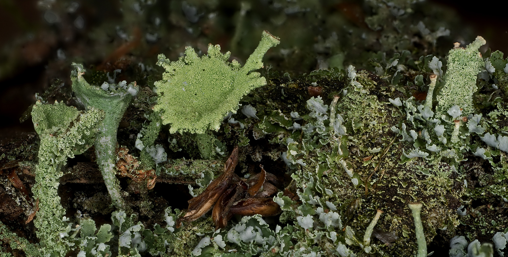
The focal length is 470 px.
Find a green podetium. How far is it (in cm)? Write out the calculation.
Location: (108, 126)
Opposite edges: (81, 64), (118, 208)
Span in pixels = sqrt((118 - 81)**2 + (208 - 64)**2) = 149 px
True span ~ 1.5 cm
Depth = focal length * true span / span in pixels = 470 * 1.5 / 149 = 4.7 cm
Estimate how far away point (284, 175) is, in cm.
5.3
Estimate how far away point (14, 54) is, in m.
0.061
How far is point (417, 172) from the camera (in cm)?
4.5
